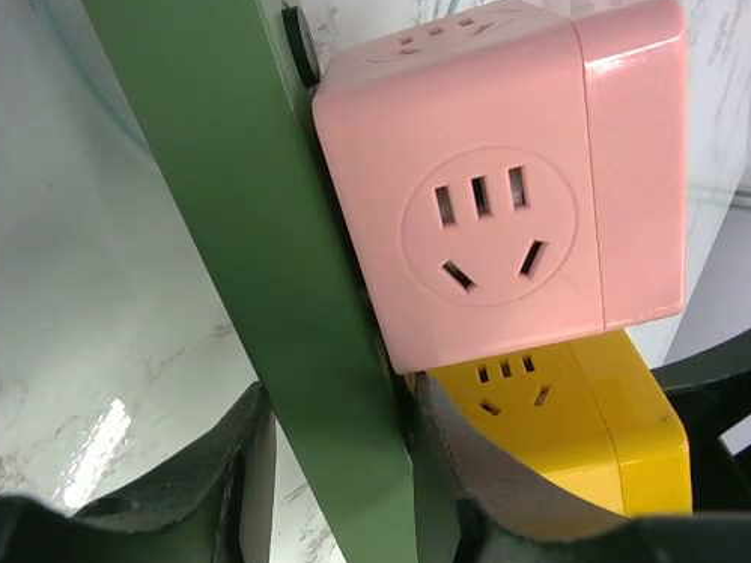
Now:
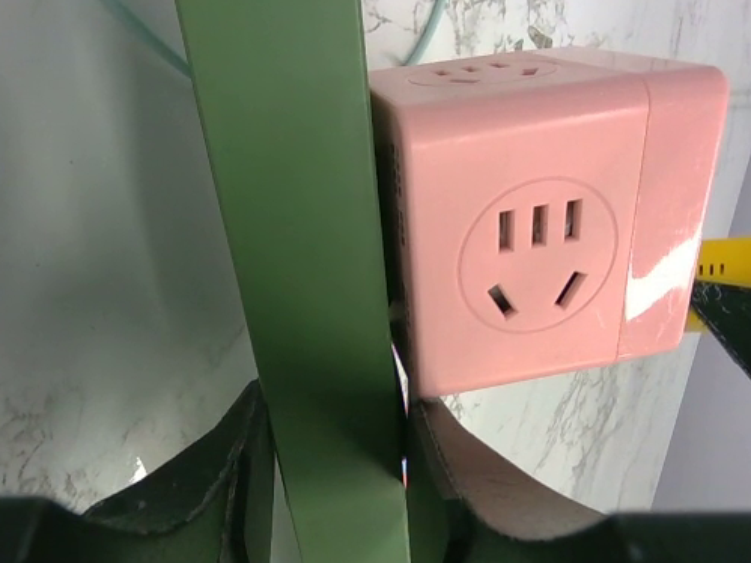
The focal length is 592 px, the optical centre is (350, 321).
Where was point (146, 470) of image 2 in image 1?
[74, 463]
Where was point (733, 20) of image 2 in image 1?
[705, 125]
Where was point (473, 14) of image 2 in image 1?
hidden
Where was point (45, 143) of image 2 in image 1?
[29, 168]
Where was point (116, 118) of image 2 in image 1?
[96, 153]
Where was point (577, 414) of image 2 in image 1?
hidden
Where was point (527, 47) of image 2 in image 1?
hidden
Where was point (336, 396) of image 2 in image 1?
moved
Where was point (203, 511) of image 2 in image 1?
on the gripper
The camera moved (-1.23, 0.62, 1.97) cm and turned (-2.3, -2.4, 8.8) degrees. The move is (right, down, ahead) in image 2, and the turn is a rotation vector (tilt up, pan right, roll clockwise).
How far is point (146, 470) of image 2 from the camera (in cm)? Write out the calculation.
Match in image 1: (74, 463)
Lens distortion: small
Corrected for the turn = (74, 463) rotated by (2.3, 2.4, -8.8) degrees = (128, 473)
Shift in x = 128 - 146 = -18 px
Pixels from centre = 128 - 350 = -222 px
Depth = (focal length × move right - pixels from centre × move ahead) / shift = (592 × (-1.23) - (-222) × 1.97) / (-18) = (-728.16 - (-437.34)) / (-18) = -290.82 / (-18) = 16.2 cm
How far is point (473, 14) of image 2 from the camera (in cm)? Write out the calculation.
Match in image 1: hidden, so can't triangulate
Depth ≈ 22.2 cm
